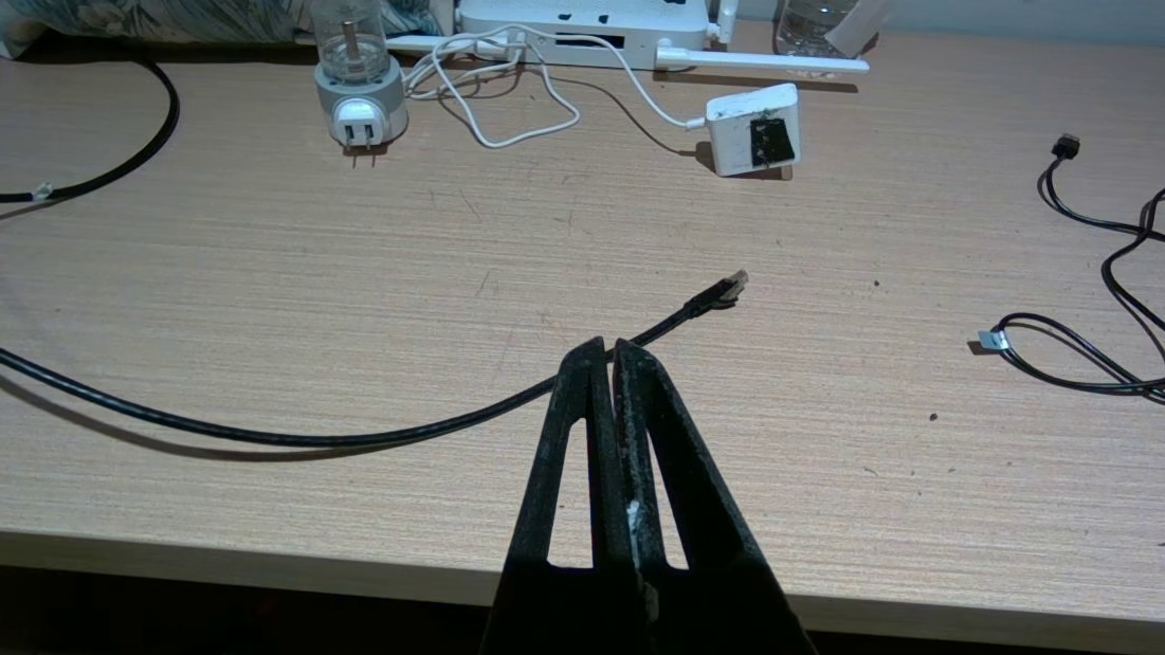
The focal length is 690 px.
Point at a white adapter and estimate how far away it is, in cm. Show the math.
Location: (748, 117)
Edges: (748, 92), (761, 168)
Span in pixels = √((761 − 748)² + (168 − 92)²) = 77 px
True span ≈ 5.0 cm
Depth = focal length × true span / span in pixels = 690 × 5.0 / 77 = 44.8 cm
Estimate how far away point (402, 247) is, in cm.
42.0
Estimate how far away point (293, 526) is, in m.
0.303
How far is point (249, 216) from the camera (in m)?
0.429
